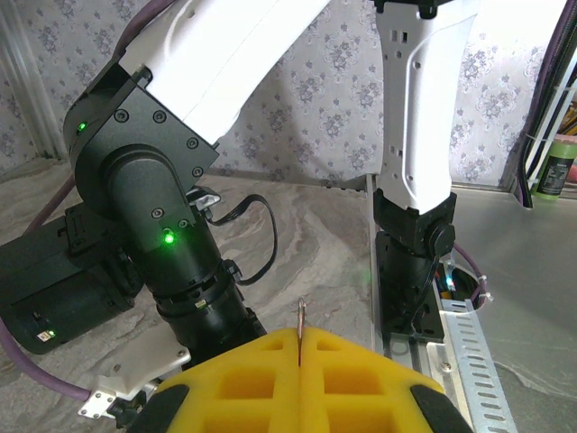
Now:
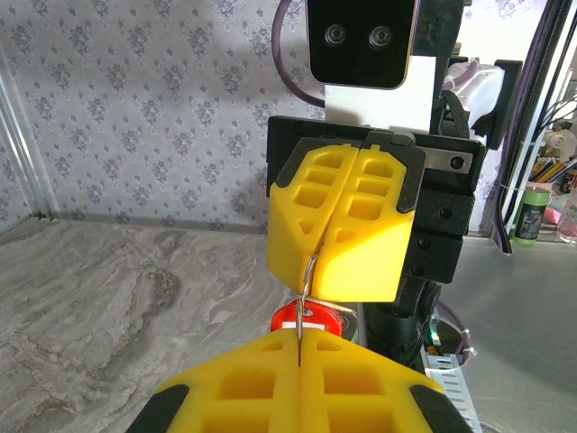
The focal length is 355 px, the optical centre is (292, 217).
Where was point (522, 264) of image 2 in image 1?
[543, 219]
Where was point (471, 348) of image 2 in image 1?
[487, 294]
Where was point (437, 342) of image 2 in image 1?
[452, 287]
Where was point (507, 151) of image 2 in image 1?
[537, 98]
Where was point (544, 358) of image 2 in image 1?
[562, 306]
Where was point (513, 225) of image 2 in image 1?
[536, 180]
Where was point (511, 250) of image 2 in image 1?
[532, 205]
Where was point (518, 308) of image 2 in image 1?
[538, 260]
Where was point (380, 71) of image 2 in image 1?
moved
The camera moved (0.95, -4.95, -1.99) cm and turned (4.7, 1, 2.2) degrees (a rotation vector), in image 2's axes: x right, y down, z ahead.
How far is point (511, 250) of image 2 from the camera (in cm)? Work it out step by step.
Same point in image 1: (532, 205)
Lens distortion: small
Without the rotation = (532, 205) rotated by (-4.7, -1, -2.2) degrees = (523, 225)
Shift in y = 225 - 250 = -25 px
Pixels from centre = 225 - 217 = 8 px
Depth = (focal length × move down - pixels from centre × move ahead) / shift = (355 × (-4.95) - 8 × (-1.99)) / (-25) = (-1757.25 - (-15.92)) / (-25) = -1741.33 / (-25) = 69.7 cm
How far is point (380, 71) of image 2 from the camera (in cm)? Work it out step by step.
Same point in image 1: it moved, so can't triangulate
Estimated depth ≈ 14.7 cm
